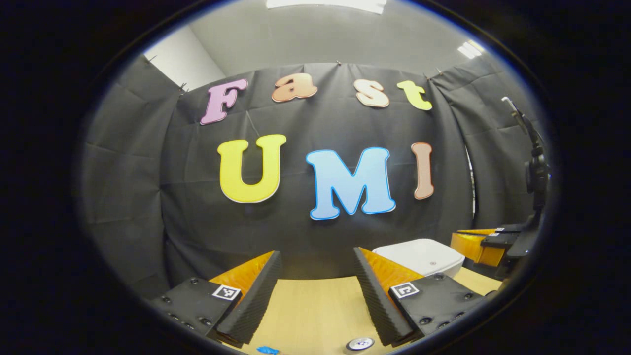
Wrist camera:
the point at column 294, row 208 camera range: 63.9 cm.
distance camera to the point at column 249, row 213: 62.9 cm.
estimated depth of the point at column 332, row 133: 66.4 cm.
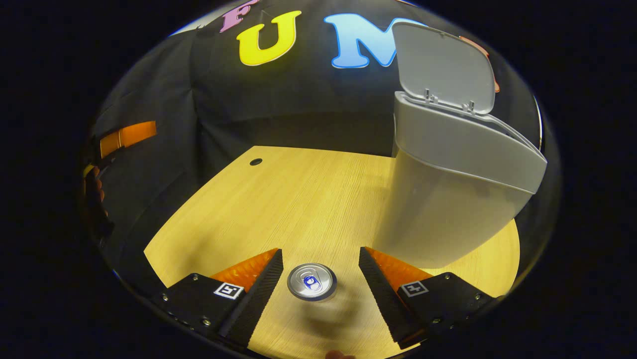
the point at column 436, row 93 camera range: 16.3 cm.
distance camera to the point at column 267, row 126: 59.3 cm.
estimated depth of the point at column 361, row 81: 36.6 cm.
